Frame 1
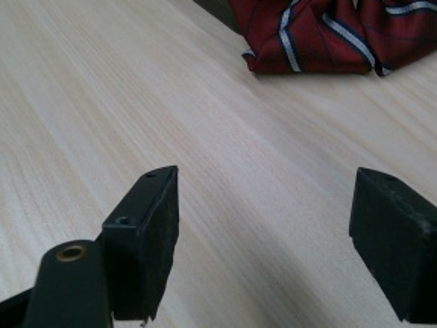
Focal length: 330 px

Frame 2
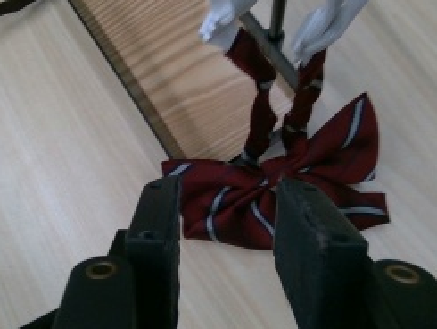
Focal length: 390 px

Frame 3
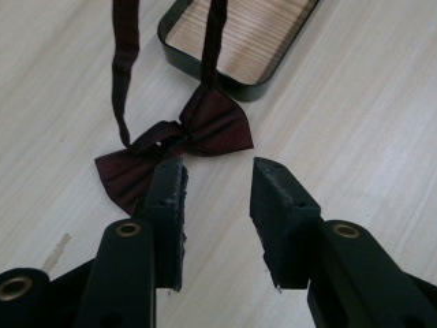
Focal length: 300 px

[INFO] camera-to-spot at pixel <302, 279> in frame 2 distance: 81 mm
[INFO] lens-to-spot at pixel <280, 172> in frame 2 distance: 229 mm
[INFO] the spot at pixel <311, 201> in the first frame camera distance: 152 mm
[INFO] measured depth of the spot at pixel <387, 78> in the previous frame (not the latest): 285 mm
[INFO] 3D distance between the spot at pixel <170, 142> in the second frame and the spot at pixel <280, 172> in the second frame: 82 mm
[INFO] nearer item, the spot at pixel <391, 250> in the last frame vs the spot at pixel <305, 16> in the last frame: the spot at pixel <391, 250> in the last frame
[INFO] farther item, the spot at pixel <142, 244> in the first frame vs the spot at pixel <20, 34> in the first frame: the spot at pixel <20, 34> in the first frame
